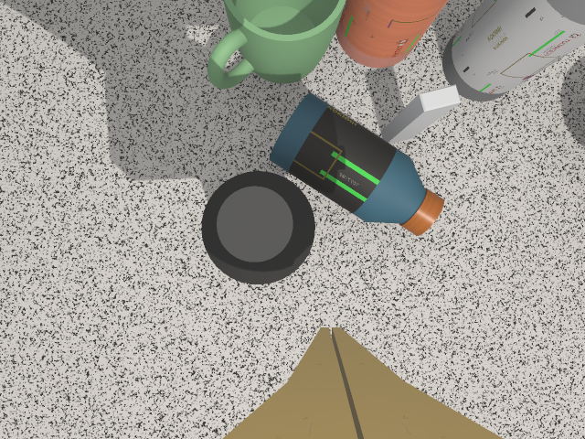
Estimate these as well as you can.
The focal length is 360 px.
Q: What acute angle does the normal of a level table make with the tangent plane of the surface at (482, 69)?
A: 0°
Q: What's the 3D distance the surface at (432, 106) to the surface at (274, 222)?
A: 120mm
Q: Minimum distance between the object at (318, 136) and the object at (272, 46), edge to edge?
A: 18mm
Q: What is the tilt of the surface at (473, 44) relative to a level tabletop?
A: 90°
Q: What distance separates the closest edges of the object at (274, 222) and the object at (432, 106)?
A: 82mm
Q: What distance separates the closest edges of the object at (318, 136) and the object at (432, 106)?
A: 9mm
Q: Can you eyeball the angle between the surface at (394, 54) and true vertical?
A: 1°
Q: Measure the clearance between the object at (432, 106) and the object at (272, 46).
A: 62mm
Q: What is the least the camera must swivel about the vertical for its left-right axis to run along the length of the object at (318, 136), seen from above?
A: 33°
